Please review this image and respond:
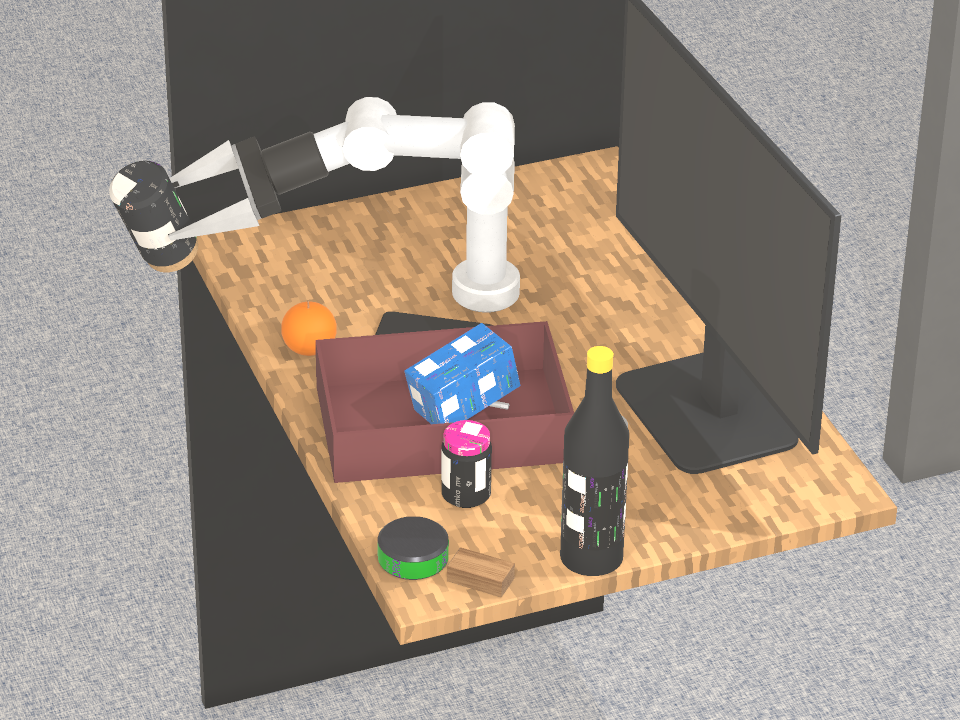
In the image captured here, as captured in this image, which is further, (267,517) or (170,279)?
(170,279)

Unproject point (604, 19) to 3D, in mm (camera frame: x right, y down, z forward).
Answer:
(174, -476, 4313)

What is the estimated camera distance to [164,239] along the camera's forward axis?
4.060 meters

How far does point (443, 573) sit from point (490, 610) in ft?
0.263

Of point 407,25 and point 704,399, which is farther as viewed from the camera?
point 407,25

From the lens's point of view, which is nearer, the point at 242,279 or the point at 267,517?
the point at 242,279

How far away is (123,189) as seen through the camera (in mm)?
4018

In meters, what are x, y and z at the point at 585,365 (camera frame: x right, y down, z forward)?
(0.137, 0.007, 4.019)

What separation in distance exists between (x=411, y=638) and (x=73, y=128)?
273.8 centimetres

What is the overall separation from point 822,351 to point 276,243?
3.167 feet

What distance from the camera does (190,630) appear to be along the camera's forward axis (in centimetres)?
492.9

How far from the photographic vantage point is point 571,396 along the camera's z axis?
396.4 cm

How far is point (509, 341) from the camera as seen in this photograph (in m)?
3.973

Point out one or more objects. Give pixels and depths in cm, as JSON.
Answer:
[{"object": "bottle", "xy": [595, 475], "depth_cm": 358.7}, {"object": "can", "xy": [413, 548], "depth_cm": 366.1}]

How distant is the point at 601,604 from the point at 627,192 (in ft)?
3.749

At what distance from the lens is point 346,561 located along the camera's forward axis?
4714 mm

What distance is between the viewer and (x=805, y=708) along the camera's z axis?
479.8 cm

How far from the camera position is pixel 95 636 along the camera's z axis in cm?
491.5
